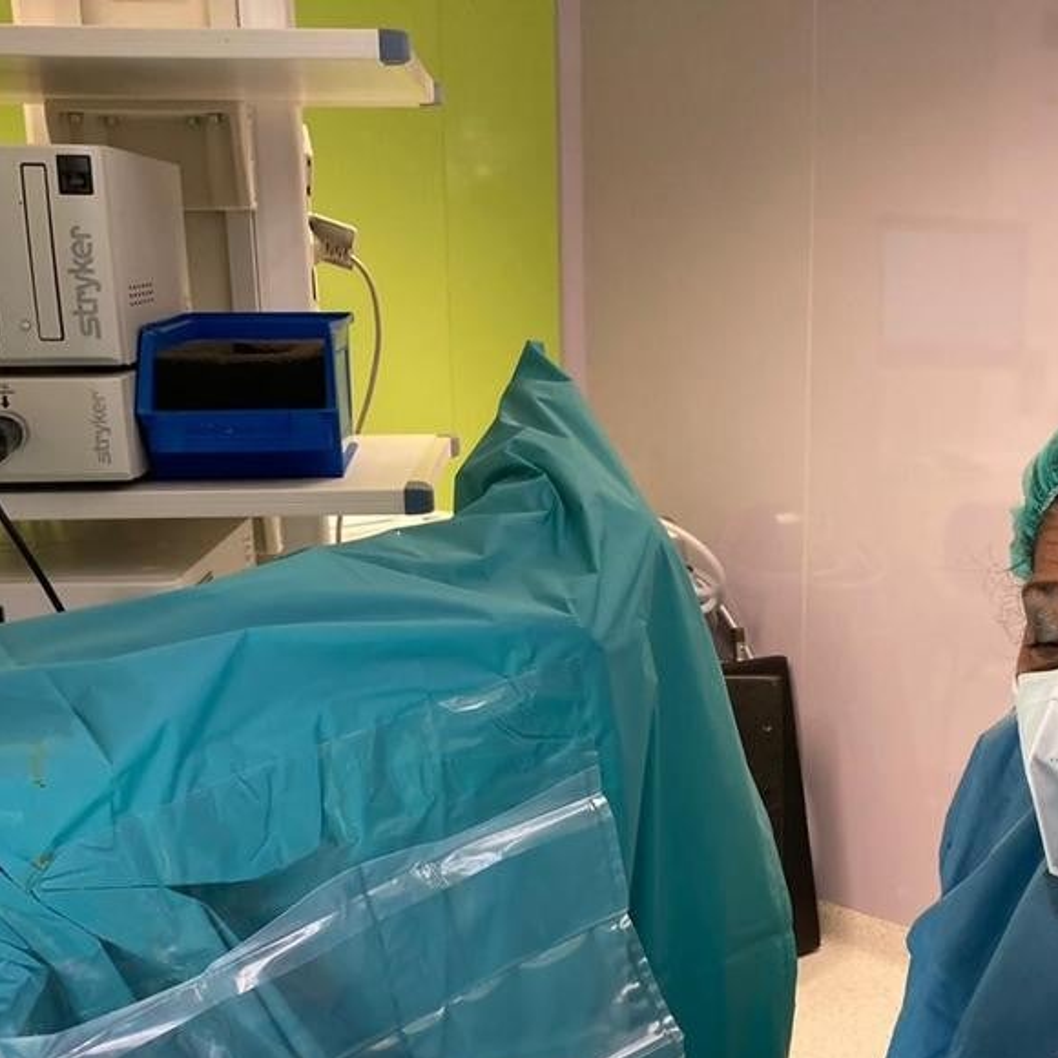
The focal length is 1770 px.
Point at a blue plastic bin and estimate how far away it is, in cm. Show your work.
Position in the image: (247, 396)
Opposite edges: (139, 400), (351, 393)
Size in the image = √((351 - 139)² + (400 - 393)²) = 212 px
Actual size ≈ 14.2 cm
Distance = focal length · actual size / size in the image = 1770 · 14.2 / 212 = 118.6 cm
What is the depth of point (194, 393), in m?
1.181
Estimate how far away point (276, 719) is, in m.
0.865
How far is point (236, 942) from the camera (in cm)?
84.7
